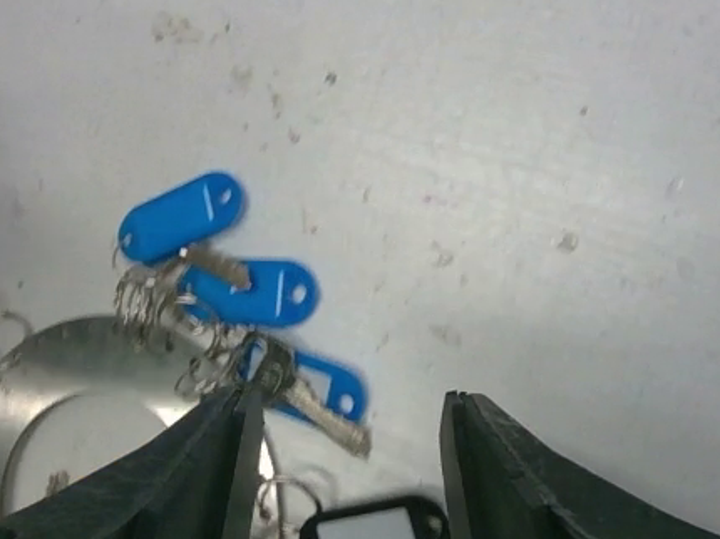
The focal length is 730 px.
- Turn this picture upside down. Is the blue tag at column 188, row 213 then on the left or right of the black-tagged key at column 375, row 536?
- Right
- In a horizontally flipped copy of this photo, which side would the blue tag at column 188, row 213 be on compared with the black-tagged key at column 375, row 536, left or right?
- Right
